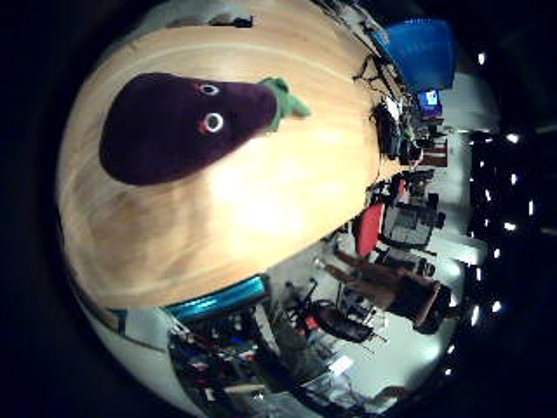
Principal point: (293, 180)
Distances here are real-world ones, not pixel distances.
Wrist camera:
Q1. Next, the distance between the spot at pixel 244,281 and the spot at pixel 395,185. No need to be exact. Spell it out.
A1. Eighty-three inches.

Q2. From the camera, how far is the spot at pixel 244,281? No need to be exact. Spell it out.
A2. Nine inches.

Q3. What is the distance between the camera and the spot at pixel 361,100? No need to be exact. Spell it out.
A3. Thirteen inches.

